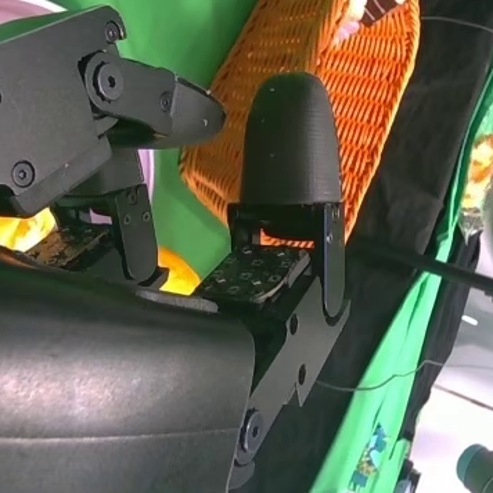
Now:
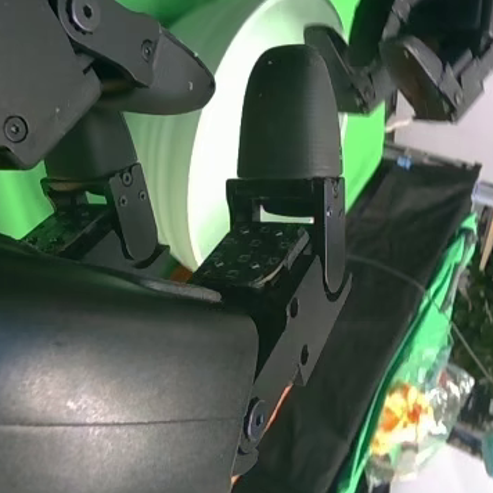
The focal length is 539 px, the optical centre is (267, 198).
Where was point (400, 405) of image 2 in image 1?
[488, 154]
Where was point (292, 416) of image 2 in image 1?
[381, 186]
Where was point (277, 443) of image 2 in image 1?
[371, 213]
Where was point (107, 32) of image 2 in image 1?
on the gripper
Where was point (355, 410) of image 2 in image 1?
[443, 168]
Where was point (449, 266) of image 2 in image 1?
out of view
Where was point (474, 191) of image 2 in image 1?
out of view
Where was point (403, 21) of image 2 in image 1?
out of view
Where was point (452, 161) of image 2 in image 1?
out of view
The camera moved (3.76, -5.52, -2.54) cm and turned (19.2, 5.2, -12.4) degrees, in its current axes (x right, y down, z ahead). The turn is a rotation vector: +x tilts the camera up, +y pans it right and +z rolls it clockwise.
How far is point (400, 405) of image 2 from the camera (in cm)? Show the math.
In image 1: (488, 154)
Lens distortion: small
Without the rotation = (488, 154) rotated by (-19.2, -5.2, 12.4) degrees = (425, 380)
Parallax in x = 425 - 400 = 25 px
Pixels from centre = 425 - 267 = 158 px
Depth = (focal length × move right - pixels from centre × move ahead) / parallax = (539 × 3.76 - 158 × (-2.54)) / 25 = (2026.64 - (-401.32)) / 25 = 2427.96 / 25 = 97.1 cm
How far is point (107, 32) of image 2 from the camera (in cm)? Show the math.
In image 1: it moves with the camera, so can't triangulate
Estimated depth ≈ 8.2 cm
